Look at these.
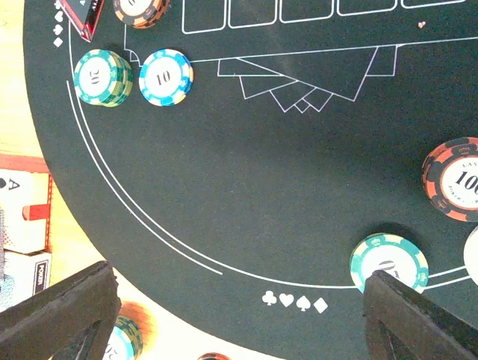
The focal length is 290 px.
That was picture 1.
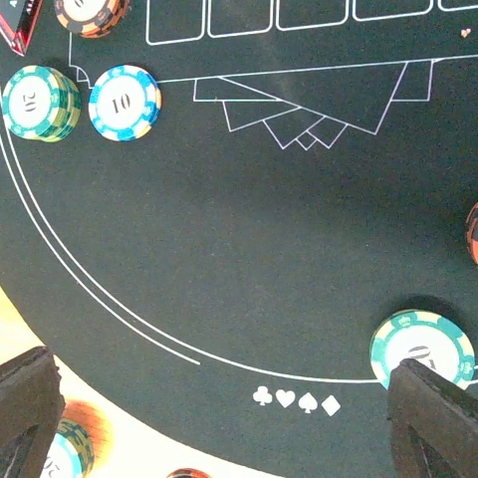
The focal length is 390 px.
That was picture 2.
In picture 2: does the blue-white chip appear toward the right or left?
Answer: left
